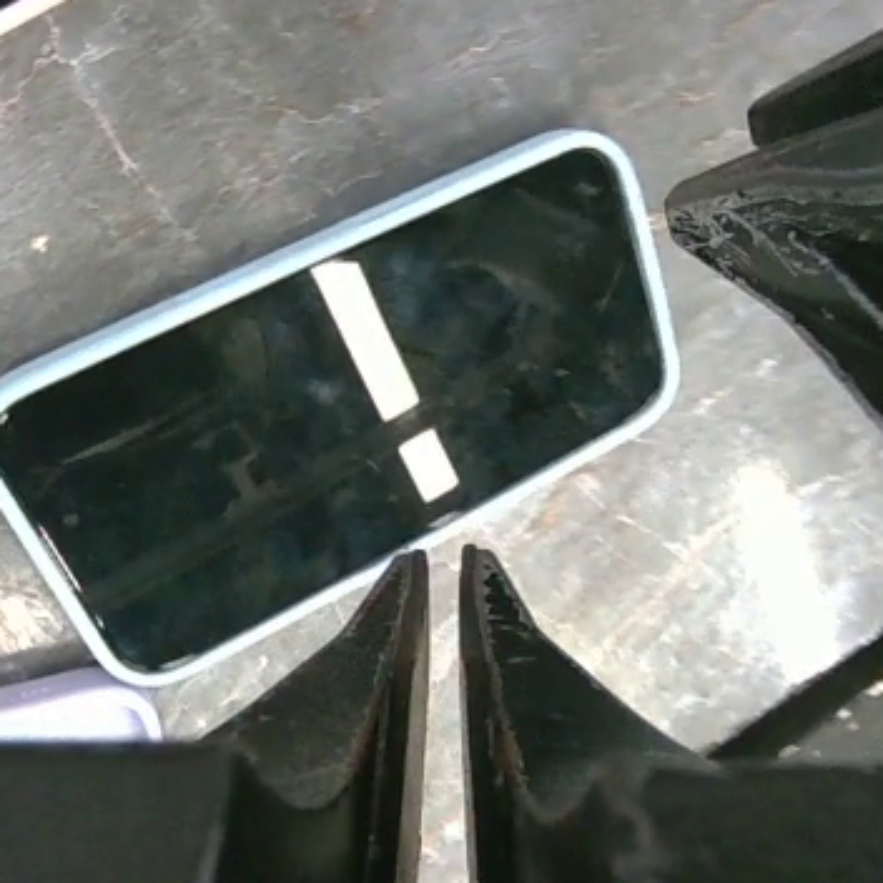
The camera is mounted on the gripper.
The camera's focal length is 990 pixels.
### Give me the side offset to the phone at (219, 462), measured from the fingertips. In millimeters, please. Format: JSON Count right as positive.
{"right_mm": -47}

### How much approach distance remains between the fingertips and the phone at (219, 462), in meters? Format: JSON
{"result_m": 0.048}

